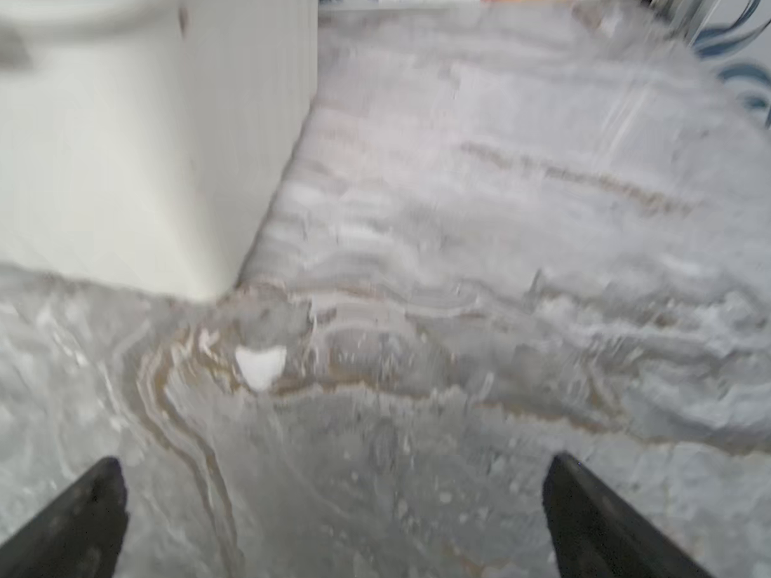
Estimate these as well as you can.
Q: If the end effector wanted to touch the brown-lidded white storage box @ (45,129), how should it shift along each of its own axes? Round it.
A: Left 8 cm / up 6 cm / forward 6 cm
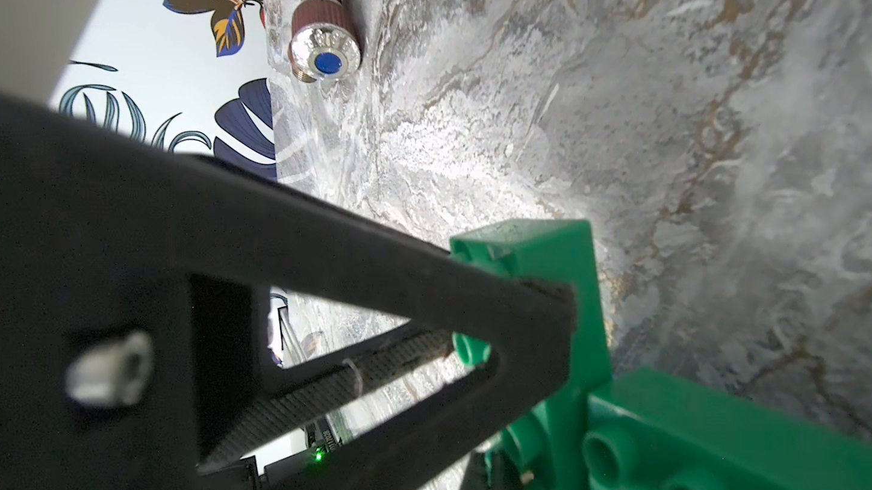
Q: If the end effector wanted to touch the brown torch @ (323,17), how should it shift along each of its own axes? Round it.
A: Left 10 cm / up 9 cm / forward 18 cm
